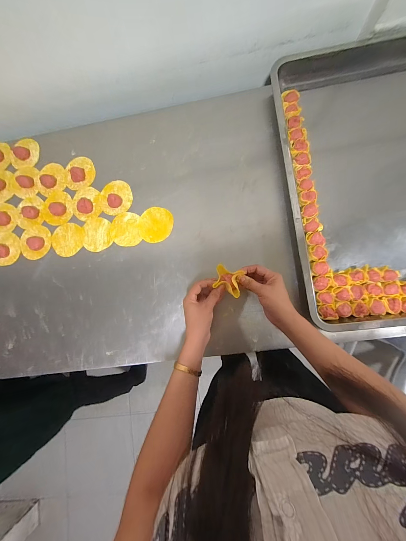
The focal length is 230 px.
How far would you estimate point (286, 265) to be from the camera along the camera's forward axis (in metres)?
0.502

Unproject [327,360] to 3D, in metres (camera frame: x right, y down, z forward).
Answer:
(0.178, 0.129, 0.329)

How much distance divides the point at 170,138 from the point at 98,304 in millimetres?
430

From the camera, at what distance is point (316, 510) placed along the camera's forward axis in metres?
0.149

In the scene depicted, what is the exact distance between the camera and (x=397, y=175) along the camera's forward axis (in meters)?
0.517

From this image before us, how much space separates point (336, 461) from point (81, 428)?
66.40 inches

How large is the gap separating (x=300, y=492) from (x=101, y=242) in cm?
54.6

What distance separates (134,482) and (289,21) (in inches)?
33.91

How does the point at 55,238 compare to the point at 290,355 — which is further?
the point at 55,238

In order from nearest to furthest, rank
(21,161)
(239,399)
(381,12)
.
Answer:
(239,399) → (381,12) → (21,161)

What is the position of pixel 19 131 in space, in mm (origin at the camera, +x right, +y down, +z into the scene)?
(-552, -418, 693)

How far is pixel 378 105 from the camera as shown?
557 mm

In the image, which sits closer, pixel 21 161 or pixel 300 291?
pixel 300 291

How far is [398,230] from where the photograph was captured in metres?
0.489

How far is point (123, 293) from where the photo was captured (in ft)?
1.728

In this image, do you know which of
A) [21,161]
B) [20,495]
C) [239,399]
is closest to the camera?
[239,399]

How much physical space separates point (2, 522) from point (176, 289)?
5.163 feet

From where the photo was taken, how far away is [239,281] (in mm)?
437

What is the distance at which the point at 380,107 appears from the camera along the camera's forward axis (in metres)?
0.554

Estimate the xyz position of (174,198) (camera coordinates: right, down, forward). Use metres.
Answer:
(-0.066, -0.168, 0.541)

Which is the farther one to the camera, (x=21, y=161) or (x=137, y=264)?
(x=21, y=161)

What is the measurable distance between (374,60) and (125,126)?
2.044ft

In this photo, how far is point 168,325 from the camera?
51.3cm
